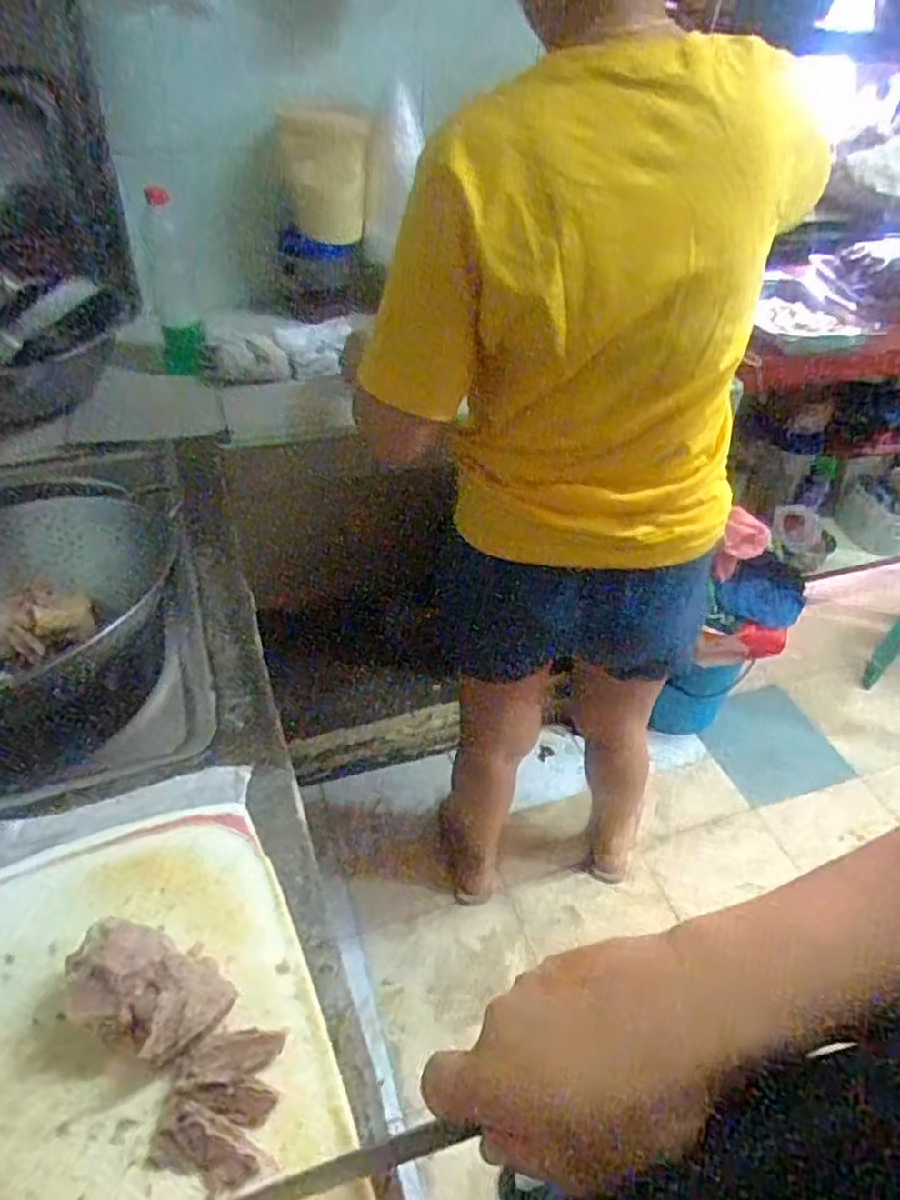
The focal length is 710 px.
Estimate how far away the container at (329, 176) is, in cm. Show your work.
Edge pixels: (323, 106), (323, 244)
Actual span ≈ 20.8 cm
Span in pixels = 244 − 106 = 138 px
Distance = focal length × actual span ÷ span in pixels = 710 × 20.8 ÷ 138 = 107.0 cm
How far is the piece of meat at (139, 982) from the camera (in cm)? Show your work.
Edge pixels: (70, 954), (213, 1029)
Actual span ≈ 9.3 cm
Span in pixels = √((213 − 70)² + (1029 − 954)²) = 161 px
Distance = focal length × actual span ÷ span in pixels = 710 × 9.3 ÷ 161 = 41.0 cm
